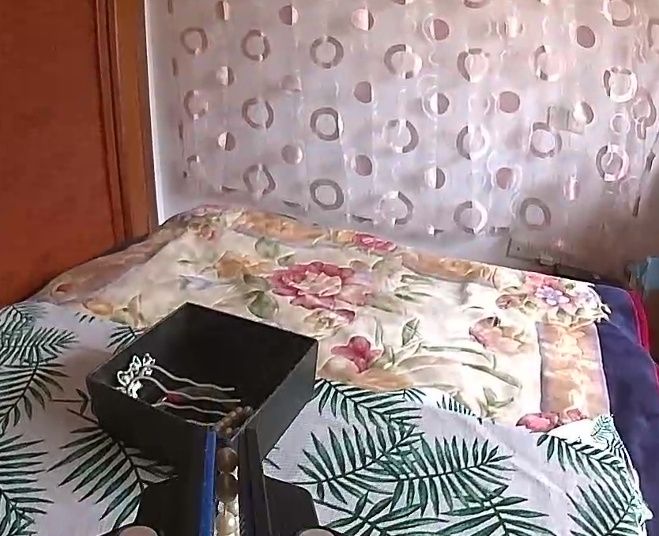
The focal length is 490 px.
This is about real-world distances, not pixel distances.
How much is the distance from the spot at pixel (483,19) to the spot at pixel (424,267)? 1.14 metres.
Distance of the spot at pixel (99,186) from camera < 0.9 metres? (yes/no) No.
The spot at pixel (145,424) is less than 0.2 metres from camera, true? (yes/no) No.
